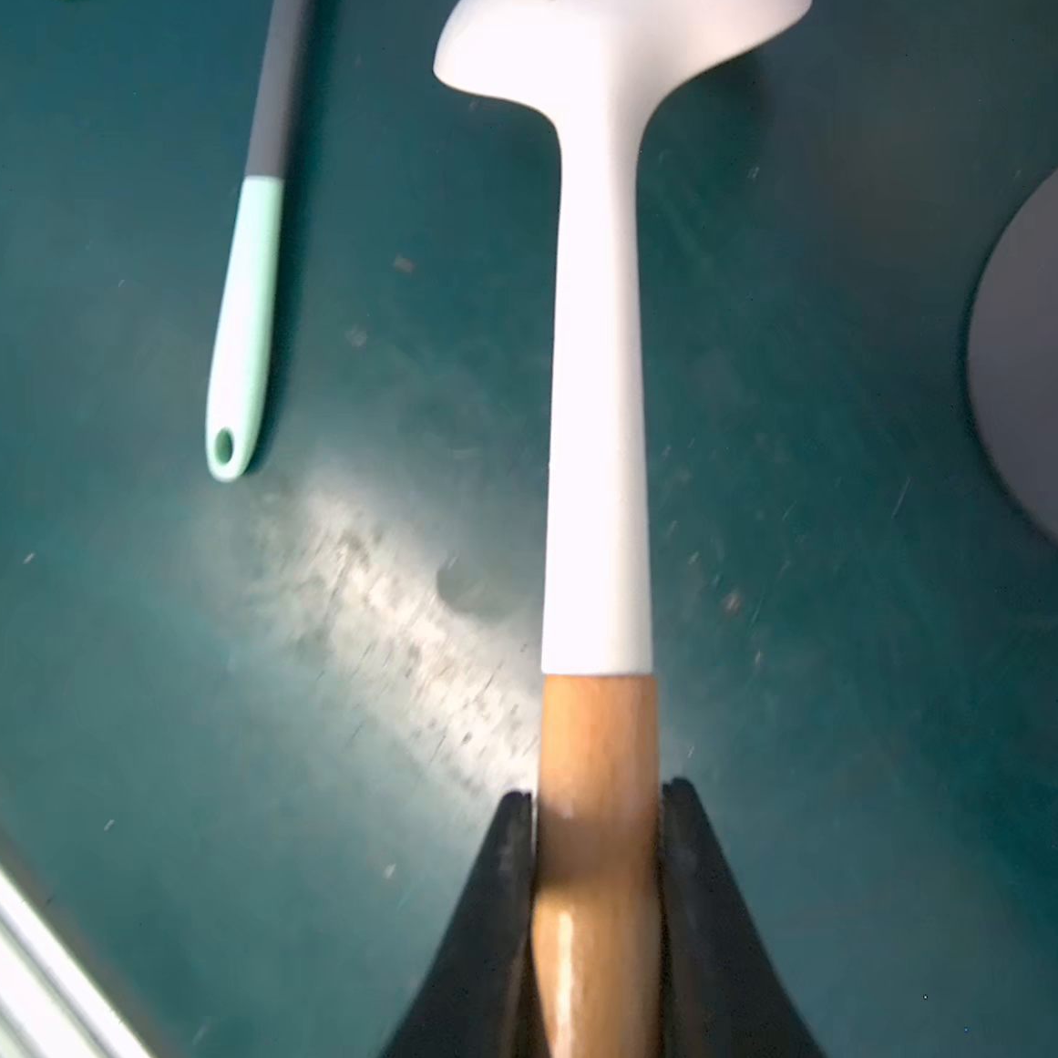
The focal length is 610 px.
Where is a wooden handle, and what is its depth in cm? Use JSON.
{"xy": [598, 902], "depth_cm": 7.0}
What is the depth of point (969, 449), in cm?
19.9
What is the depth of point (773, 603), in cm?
21.0
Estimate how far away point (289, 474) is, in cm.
24.1
